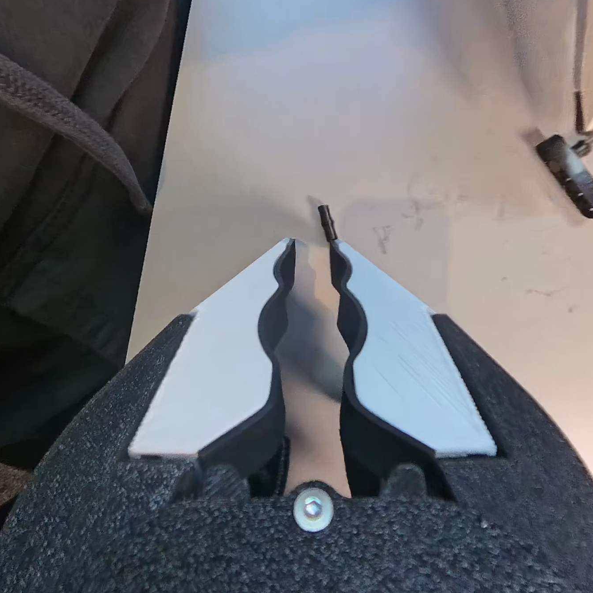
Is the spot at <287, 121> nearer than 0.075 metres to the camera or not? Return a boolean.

False

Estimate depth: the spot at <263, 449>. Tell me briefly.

Depth: 0.075 metres.

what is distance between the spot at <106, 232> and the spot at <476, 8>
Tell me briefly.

Estimated: 0.195 metres.

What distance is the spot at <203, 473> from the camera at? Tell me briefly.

It's about 0.065 metres away.

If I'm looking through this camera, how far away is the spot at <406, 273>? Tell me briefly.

0.152 metres, roughly.

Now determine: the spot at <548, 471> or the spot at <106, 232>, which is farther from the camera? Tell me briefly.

The spot at <106, 232> is farther.

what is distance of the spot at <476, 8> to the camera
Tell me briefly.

0.154 metres from the camera.

